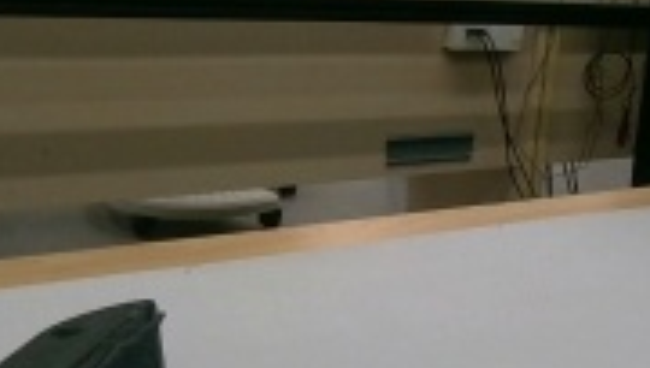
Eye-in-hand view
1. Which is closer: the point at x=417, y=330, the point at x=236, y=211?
point at x=417, y=330
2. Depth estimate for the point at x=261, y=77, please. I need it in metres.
1.53
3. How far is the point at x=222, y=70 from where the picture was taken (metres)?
1.50
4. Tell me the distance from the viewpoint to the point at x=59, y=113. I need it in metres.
1.43
